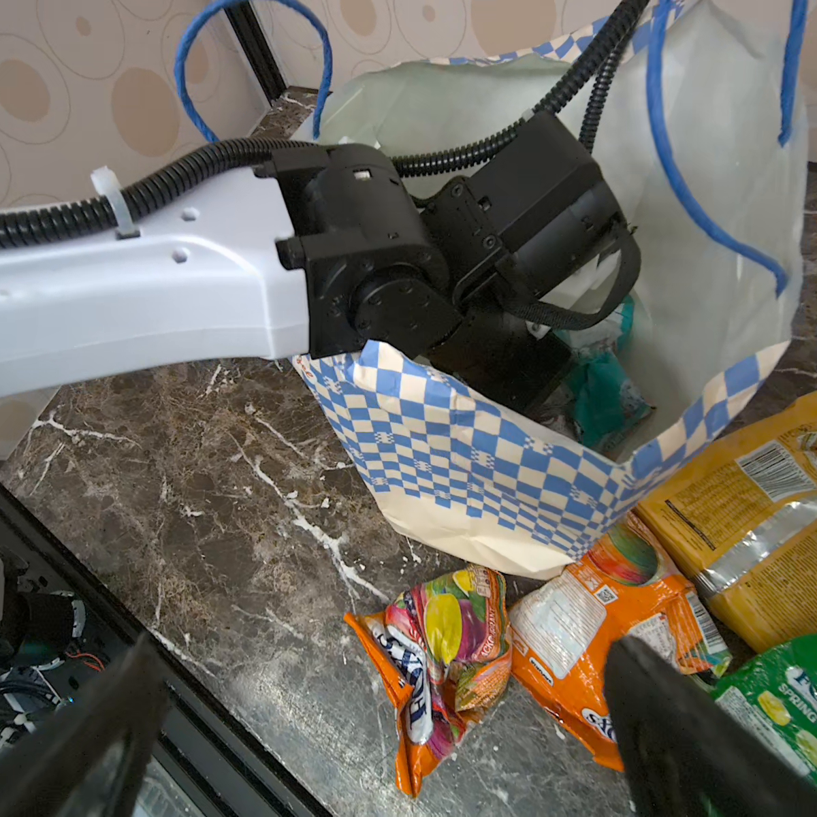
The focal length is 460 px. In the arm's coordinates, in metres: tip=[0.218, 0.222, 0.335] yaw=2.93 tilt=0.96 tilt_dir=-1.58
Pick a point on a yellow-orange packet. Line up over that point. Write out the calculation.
Yellow-orange packet: pixel (807, 542)
Where the gripper would land: (488, 658)
Offset right in the image ≈ 0.225 m
Offset up in the image ≈ 0.070 m
Image right, in the arm's axes = (cos(yaw), sin(yaw)) = (cos(2.93), sin(2.93)) = (-0.978, 0.210)
Image up, in the arm's axes = (-sin(yaw), cos(yaw)) = (-0.210, -0.978)
Move = offset right × image right + offset up × image up = 0.225 × (-0.978, 0.210) + 0.070 × (-0.210, -0.978) = (-0.235, -0.021) m
Target = tip + move = (0.218, 0.222) + (-0.235, -0.021) = (-0.017, 0.201) m
Distance to move = √((-0.235)² + (-0.021)²) = 0.236 m
Lined up before the move (within 0.02 m)? 0.236 ≥ 0.02, so no
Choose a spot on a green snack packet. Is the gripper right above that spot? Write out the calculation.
Green snack packet: pixel (798, 696)
Where the gripper would land: (488, 658)
Offset right in the image ≈ 0.185 m
Offset up in the image ≈ -0.018 m
Image right, in the arm's axes = (cos(yaw), sin(yaw)) = (cos(2.93), sin(2.93)) = (-0.978, 0.210)
Image up, in the arm's axes = (-sin(yaw), cos(yaw)) = (-0.210, -0.978)
Move = offset right × image right + offset up × image up = 0.185 × (-0.978, 0.210) + (-0.018) × (-0.210, -0.978) = (-0.177, 0.056) m
Target = tip + move = (0.218, 0.222) + (-0.177, 0.056) = (0.041, 0.278) m
Distance to move = √((-0.177)² + 0.056²) = 0.186 m
Lined up (within 0.02 m)? 0.186 ≥ 0.02, so no
